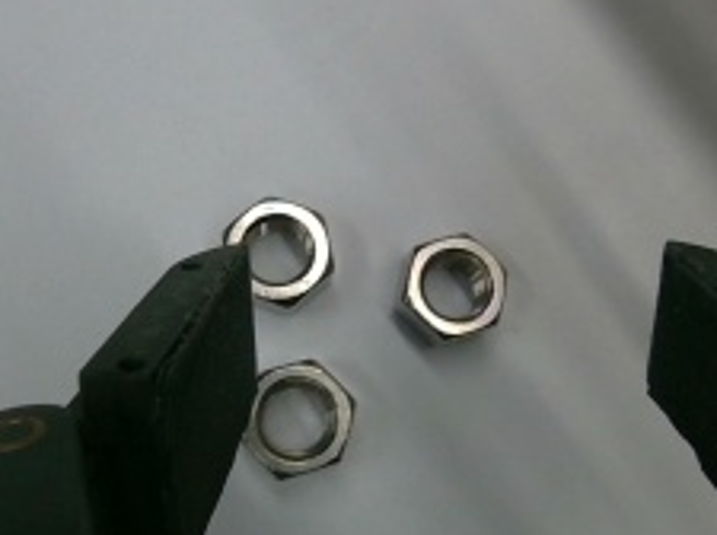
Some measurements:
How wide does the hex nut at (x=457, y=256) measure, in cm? 2.1
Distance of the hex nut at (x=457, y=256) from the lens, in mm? 148
